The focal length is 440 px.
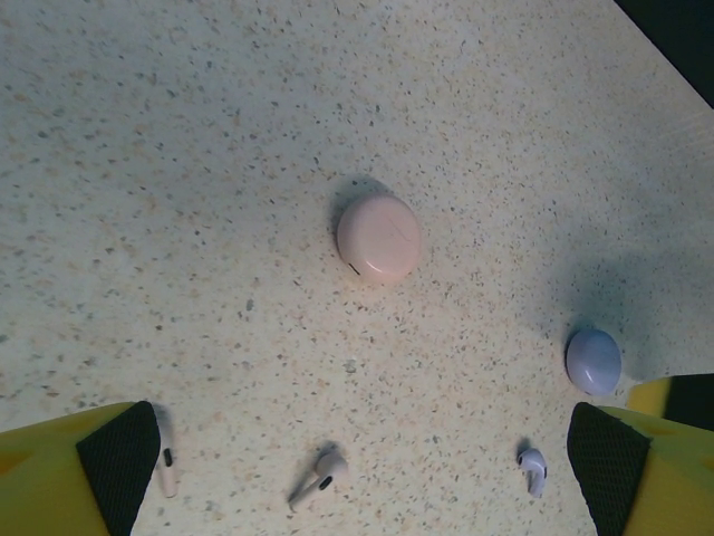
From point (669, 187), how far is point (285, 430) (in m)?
0.462

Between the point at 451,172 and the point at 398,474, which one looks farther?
the point at 451,172

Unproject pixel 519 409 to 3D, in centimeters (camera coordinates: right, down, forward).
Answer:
(11.1, 9.7, 29.4)

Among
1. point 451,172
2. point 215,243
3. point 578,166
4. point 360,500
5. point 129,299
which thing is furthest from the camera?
point 578,166

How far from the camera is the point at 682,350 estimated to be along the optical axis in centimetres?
42.0

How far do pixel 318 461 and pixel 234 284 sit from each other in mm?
97

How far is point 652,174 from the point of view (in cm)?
43.1

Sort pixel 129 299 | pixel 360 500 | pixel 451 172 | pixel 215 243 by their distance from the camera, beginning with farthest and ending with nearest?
pixel 451 172
pixel 360 500
pixel 215 243
pixel 129 299

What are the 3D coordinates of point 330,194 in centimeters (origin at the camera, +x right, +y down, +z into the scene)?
(-1.4, -4.0, 24.0)

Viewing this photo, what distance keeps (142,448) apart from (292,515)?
0.475ft

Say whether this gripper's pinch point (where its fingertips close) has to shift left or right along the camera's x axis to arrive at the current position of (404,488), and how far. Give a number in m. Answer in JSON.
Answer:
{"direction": "right", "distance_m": 0.025}

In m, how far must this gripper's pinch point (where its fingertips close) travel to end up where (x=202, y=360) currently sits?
0.124

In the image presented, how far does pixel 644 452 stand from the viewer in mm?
71

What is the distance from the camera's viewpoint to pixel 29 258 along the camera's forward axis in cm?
16.7

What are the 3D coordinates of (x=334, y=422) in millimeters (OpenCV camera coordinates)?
(-12, 80, 224)

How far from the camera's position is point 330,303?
231 millimetres

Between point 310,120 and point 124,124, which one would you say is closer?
point 124,124

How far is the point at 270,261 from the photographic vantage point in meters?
0.217

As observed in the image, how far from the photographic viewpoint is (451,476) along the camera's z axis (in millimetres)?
258

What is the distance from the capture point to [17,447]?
72mm

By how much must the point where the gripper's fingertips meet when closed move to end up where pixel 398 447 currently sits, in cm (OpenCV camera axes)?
(2.2, 6.6, 14.9)

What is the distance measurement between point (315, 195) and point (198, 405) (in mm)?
119

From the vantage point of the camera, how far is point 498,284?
29.8 centimetres

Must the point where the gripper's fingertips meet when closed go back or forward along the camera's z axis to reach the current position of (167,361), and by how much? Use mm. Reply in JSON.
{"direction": "forward", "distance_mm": 95}

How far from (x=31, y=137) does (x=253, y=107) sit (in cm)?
9.7

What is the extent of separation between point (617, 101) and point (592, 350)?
0.253 meters

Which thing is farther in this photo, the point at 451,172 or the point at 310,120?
the point at 451,172
